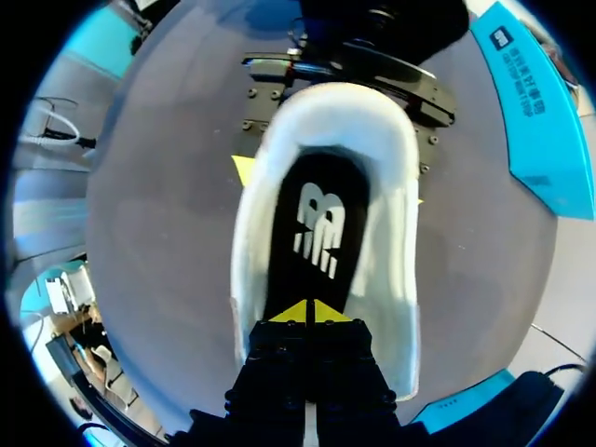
1. Tell me: the black insole @ (311,220) or point (426,364), which is nearer the camera?
black insole @ (311,220)
2. Which one is deeper in the image, point (204,88) or point (472,301)?
point (472,301)
3. Distance from the black insole @ (311,220) to point (426,364)? Report lengths in m. Number only.
0.254
4. Could you work out the distance between point (192,357) and point (326,243)? Report lengths in m. Number only.
0.233
5. I want to know how far point (425,340) is from the camera. Report lengths in m. Number only.
0.178
6. Find the difference in distance from the camera, point (192,357) versus point (326,243). Report lengths in m. Number only.
0.054
7. Estimate the distance between the camera and point (431,310). Report lengths in m. Number only.
0.174
